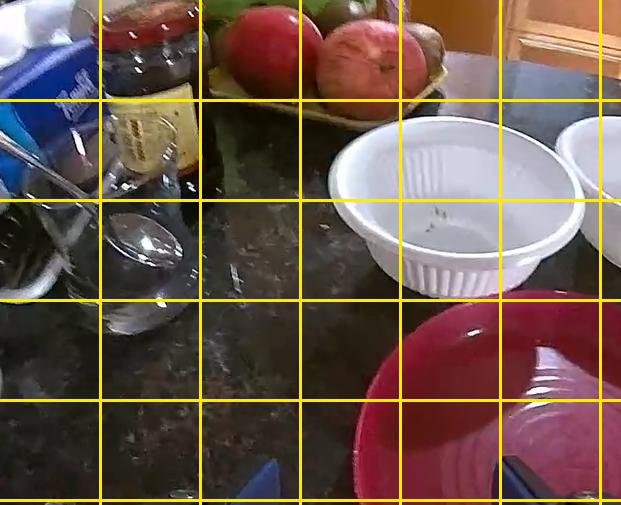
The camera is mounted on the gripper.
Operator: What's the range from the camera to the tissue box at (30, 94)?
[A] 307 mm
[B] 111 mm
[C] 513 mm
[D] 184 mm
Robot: A
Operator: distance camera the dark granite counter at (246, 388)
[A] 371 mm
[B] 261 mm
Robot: B
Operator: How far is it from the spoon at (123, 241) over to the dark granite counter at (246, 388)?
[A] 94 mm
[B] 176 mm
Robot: A
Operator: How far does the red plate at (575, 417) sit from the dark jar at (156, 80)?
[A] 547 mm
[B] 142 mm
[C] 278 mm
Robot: C
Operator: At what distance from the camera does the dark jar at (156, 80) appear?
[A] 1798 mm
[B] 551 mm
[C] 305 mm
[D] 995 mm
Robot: C
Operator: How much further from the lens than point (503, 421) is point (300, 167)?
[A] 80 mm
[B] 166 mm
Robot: B
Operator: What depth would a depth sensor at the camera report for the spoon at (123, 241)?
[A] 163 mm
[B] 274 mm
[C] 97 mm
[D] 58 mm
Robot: B
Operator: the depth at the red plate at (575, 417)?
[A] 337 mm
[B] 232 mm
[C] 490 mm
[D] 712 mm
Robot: B
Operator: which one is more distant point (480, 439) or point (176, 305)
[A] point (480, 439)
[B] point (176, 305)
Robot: B
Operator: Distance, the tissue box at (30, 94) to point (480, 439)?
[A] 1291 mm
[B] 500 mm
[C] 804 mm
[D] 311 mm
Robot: D
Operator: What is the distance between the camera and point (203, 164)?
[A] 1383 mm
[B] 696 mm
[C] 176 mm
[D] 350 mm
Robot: D
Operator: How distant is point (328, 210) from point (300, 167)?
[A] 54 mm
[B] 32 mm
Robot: A
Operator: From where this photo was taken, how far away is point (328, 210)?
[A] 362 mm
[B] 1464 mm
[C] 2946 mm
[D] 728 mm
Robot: A
